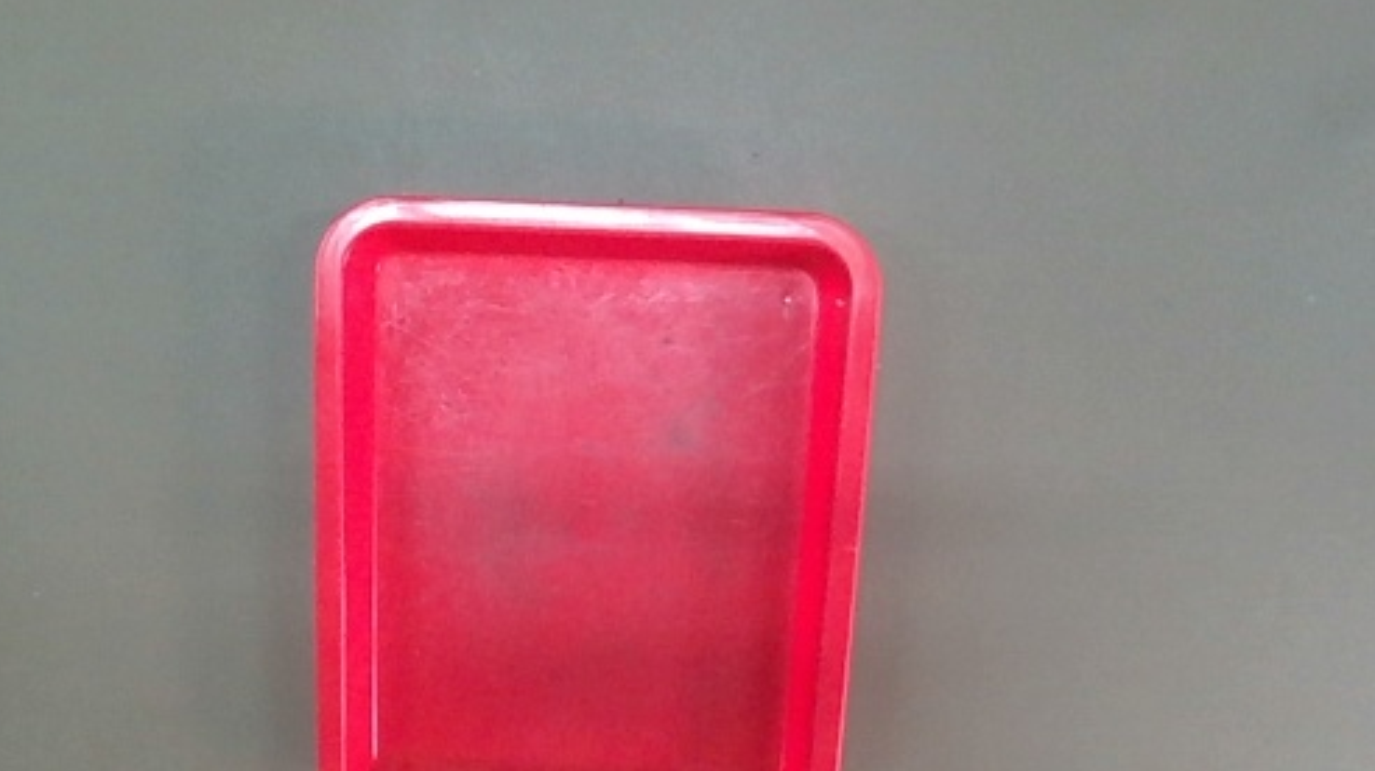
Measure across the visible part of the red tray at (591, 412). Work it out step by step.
Actual size ≈ 26.4 cm
Edge pixels: (318, 526), (857, 547)
Size in the image = sqrt((857 - 318)^2 + (547 - 526)^2) = 539 px
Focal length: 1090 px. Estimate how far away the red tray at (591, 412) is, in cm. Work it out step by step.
Distance = focal length * actual size / size in the image = 1090 * 26.4 / 539 = 53.4 cm
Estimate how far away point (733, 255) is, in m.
0.52
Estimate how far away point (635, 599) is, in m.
0.56
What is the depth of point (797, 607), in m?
0.56
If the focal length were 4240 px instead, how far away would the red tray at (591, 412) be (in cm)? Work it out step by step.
Distance = focal length * actual size / size in the image = 4240 * 26.4 / 539 = 207.7 cm
